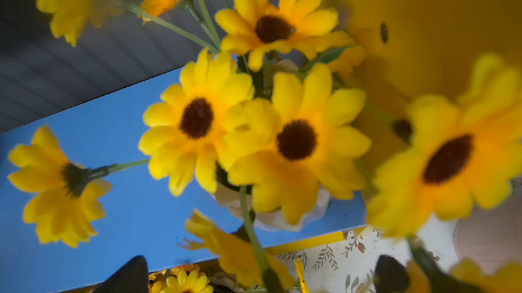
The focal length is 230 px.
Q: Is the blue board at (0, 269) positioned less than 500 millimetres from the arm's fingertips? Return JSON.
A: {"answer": true}
